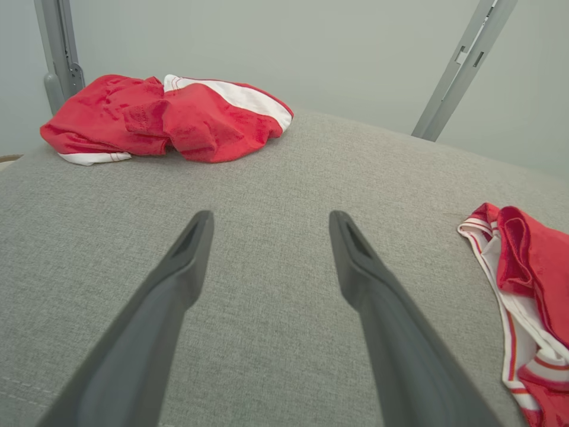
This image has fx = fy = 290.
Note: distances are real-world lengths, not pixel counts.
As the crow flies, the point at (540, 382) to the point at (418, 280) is 10 cm.
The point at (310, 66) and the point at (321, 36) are 7 cm apart.
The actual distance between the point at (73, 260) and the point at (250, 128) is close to 22 cm.
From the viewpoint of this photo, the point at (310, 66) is 73 cm away.
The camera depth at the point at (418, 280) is 25 cm.
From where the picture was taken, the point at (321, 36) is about 69 cm away.
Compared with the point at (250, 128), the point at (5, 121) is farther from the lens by 21 cm.
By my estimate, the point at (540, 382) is 20 cm from the camera.
